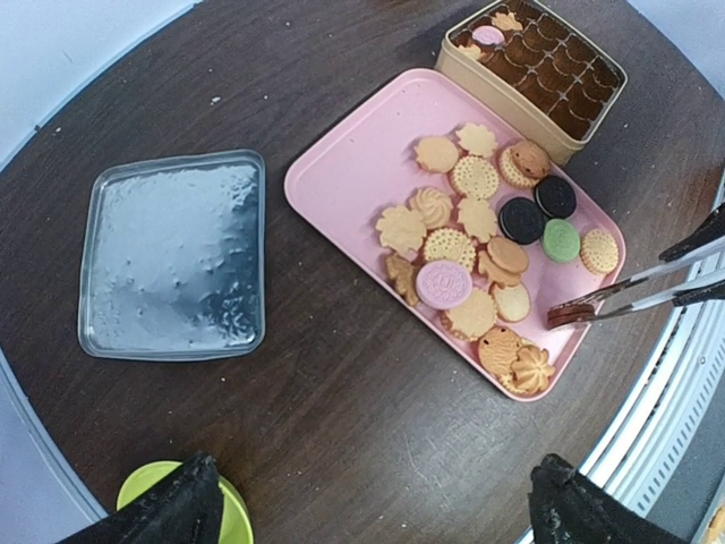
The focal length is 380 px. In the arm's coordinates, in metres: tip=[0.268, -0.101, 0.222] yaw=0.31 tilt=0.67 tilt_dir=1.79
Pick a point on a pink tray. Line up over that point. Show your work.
Pink tray: at (360, 170)
Where the gripper would land: (356, 411)
Error right in the picture ≈ 0.001 m
Error up in the picture ≈ 0.213 m
Picture right, in the arm's axes = (cos(yaw), sin(yaw)) = (cos(0.31), sin(0.31)) = (0.952, 0.305)
Picture up, in the arm's axes = (-sin(yaw), cos(yaw)) = (-0.305, 0.952)
Move = error right * picture right + error up * picture up = 0.001 * (0.952, 0.305) + 0.213 * (-0.305, 0.952) = (-0.064, 0.203) m
Target = tip + move = (0.268, -0.101) + (-0.064, 0.203) = (0.204, 0.102) m
Length of the move = sqrt((-0.064)^2 + 0.203^2) = 0.213 m
Lined up before moving (within 0.02 m)? 0.213 >= 0.02, so no
